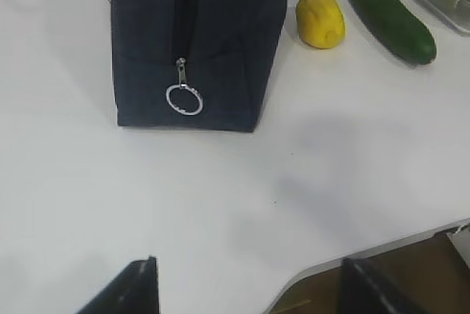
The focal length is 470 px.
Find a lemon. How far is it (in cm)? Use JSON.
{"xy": [321, 28], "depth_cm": 51.7}
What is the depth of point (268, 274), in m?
0.371
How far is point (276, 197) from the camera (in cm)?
41.5
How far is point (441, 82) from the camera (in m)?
0.513
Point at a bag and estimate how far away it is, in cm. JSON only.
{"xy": [198, 18], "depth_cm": 35.3}
